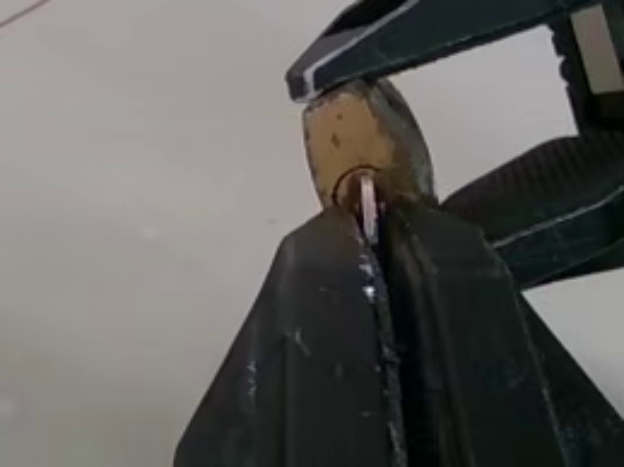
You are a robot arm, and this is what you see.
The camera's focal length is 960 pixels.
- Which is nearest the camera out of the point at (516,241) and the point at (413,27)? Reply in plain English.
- Closer: the point at (413,27)
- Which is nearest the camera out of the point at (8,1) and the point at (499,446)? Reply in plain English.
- Closer: the point at (499,446)
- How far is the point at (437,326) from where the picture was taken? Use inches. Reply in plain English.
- About 3 inches.
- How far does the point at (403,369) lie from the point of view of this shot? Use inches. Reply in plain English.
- Roughly 3 inches from the viewpoint.
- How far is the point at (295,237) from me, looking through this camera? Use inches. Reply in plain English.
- It's 3 inches away.
